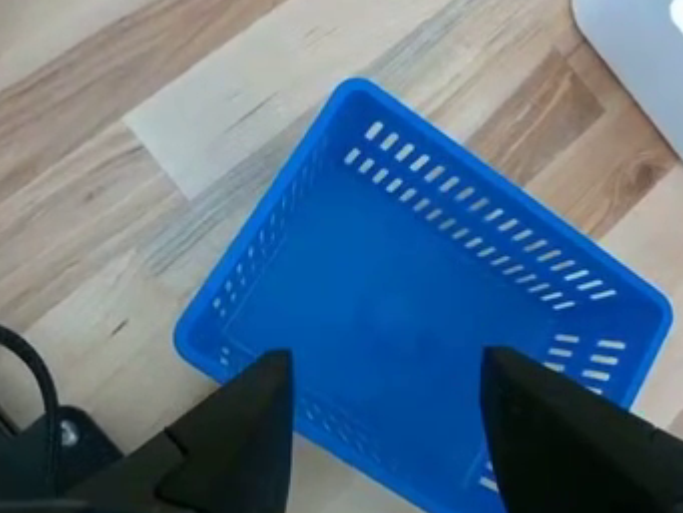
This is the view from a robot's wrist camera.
The photo places pixel x=407, y=261 at a depth of 283 millimeters.
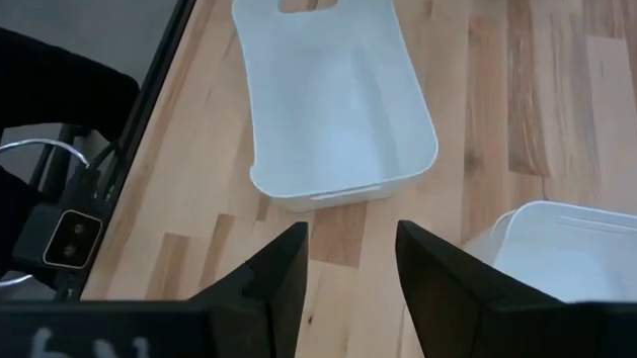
The photo places pixel x=594, y=161 at a depth of 321 millimeters.
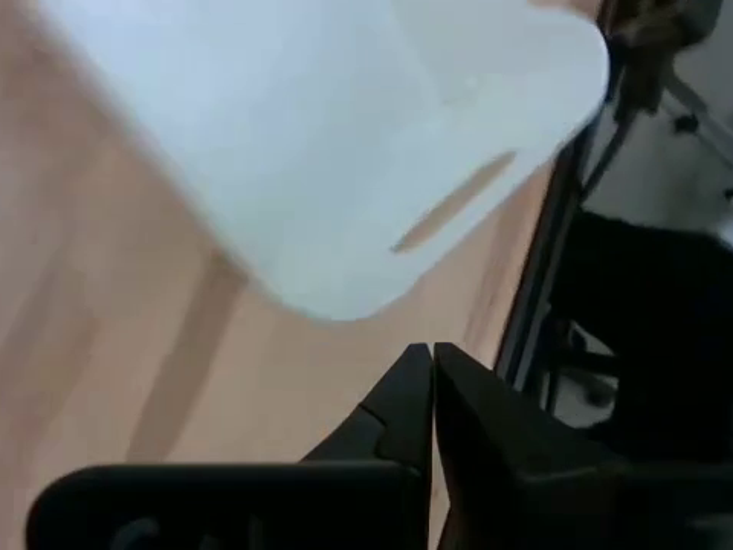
The photo places pixel x=564, y=196 at a depth of 268 millimeters.
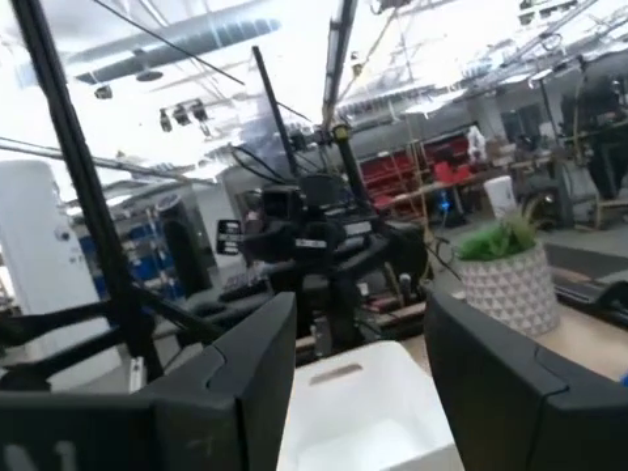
The photo places pixel x=552, y=50 at a depth of 4031 millimeters.
